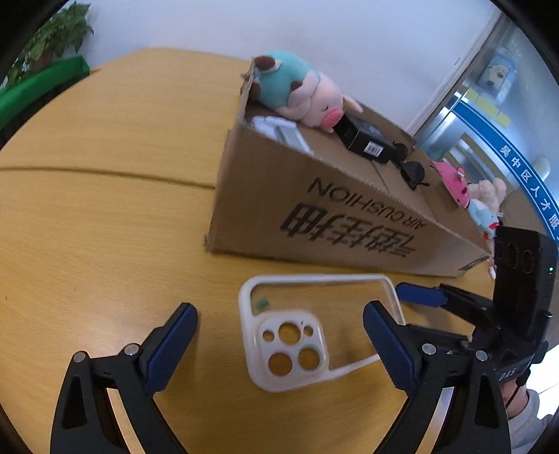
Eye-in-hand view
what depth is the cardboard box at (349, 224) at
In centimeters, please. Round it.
12
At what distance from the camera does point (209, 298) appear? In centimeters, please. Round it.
13
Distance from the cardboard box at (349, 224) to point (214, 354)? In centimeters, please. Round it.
11
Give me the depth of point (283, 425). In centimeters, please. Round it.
9
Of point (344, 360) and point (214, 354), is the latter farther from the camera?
no
